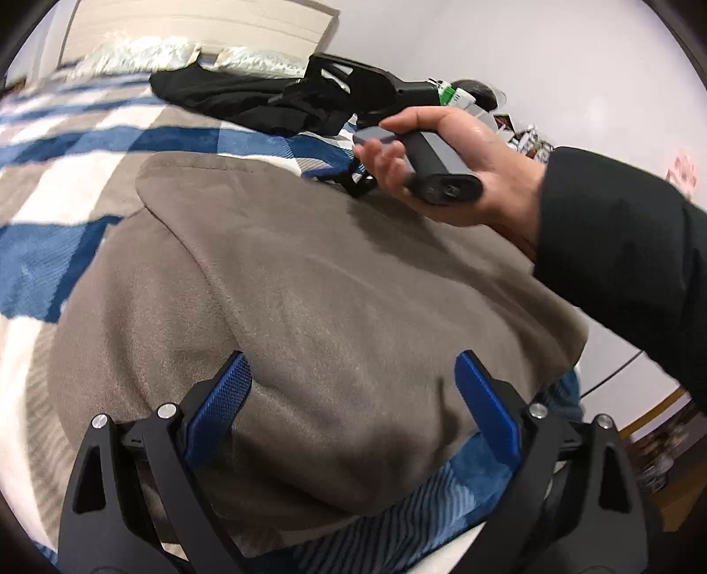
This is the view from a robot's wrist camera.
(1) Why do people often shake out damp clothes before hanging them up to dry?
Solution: Shaking them out loosens wrinkles and helps them dry more evenly.
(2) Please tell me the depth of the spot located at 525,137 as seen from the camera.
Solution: The spot located at 525,137 appears at a camera distance of 89.1 cm.
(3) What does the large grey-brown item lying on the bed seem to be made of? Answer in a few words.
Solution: Soft fabric
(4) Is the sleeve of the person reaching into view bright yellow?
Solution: No, the sleeve is dark.
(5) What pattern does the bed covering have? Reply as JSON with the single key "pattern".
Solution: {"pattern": "checked"}
